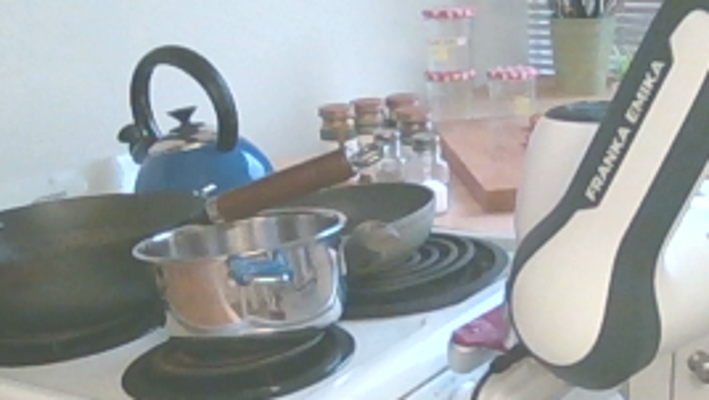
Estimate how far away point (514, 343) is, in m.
0.740
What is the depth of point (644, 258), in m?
0.558
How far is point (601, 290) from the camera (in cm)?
57.2
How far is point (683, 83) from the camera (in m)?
0.526
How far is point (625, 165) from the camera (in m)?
0.553
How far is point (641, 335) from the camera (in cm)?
57.4
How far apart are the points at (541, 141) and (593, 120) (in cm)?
3.8
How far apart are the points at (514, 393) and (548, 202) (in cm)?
13.0
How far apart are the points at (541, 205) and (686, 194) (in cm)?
16.1
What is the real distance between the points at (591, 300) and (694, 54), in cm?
14.0
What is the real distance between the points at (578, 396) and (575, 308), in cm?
22.5
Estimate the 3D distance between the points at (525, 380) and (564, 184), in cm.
13.9
